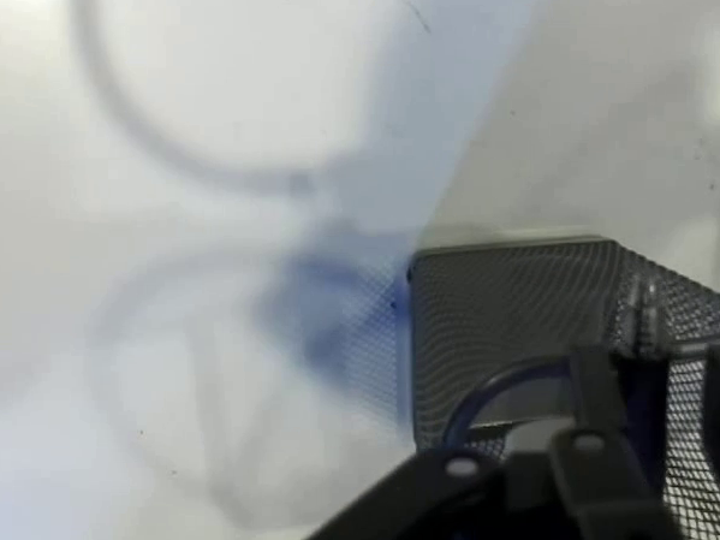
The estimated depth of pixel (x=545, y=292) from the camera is 23.5 centimetres.
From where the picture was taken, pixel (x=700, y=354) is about 17.5 centimetres away.
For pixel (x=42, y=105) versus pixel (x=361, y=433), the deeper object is pixel (x=361, y=433).
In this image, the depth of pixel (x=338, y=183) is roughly 26.0 centimetres.
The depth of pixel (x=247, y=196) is 25.8 centimetres.
